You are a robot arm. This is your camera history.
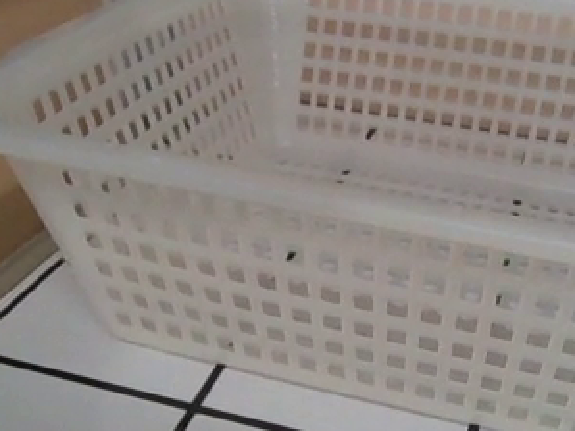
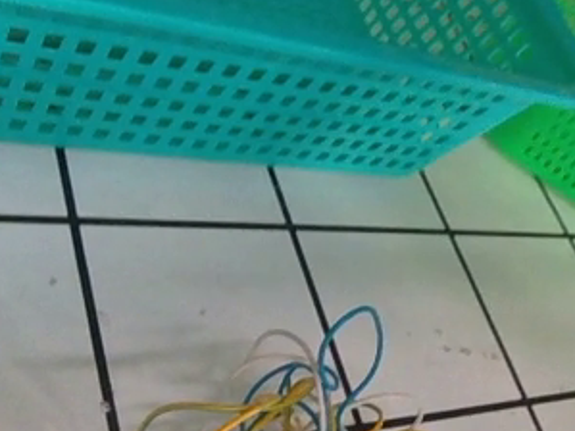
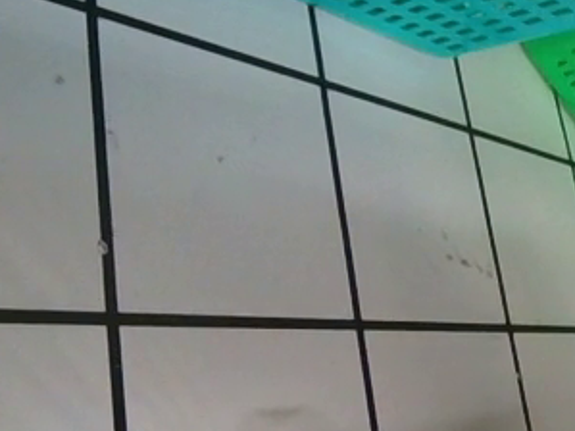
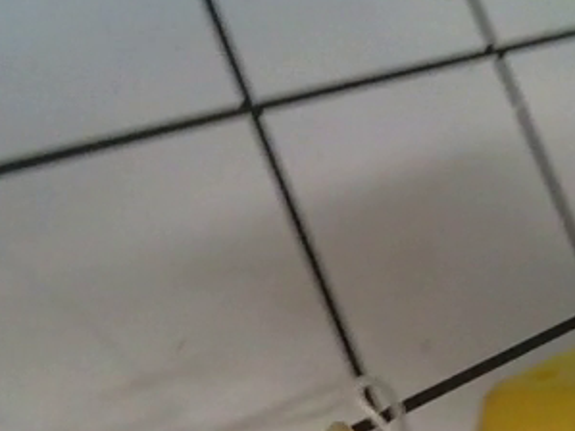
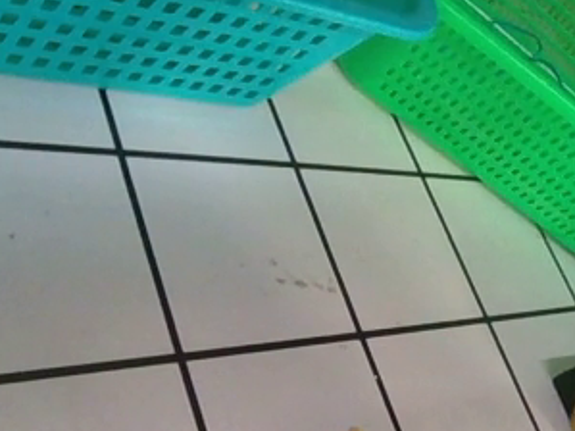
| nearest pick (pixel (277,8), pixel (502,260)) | pixel (277,8) |
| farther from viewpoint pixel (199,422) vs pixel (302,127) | pixel (302,127) |
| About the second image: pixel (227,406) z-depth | 278 mm |
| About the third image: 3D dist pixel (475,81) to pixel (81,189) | 239 mm |
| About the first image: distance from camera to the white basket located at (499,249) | 185 mm |
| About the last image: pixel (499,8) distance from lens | 631 mm |
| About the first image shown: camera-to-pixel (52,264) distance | 356 mm |
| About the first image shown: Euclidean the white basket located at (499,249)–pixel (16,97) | 175 mm |
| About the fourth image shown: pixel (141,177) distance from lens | 215 mm |
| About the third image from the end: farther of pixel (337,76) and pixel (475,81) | pixel (475,81) |
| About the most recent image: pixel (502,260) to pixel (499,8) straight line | 260 mm |
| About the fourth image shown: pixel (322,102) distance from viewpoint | 243 mm |
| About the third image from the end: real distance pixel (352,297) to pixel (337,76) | 95 mm |
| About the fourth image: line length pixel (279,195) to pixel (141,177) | 41 mm |
